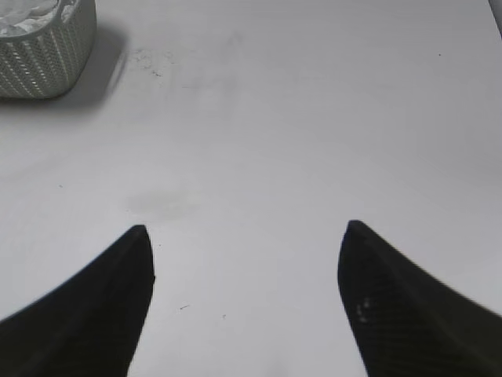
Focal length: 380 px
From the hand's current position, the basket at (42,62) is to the left.
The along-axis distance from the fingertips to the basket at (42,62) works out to 0.262 m.
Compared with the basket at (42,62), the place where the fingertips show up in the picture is lower.
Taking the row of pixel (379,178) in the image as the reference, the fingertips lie below it.
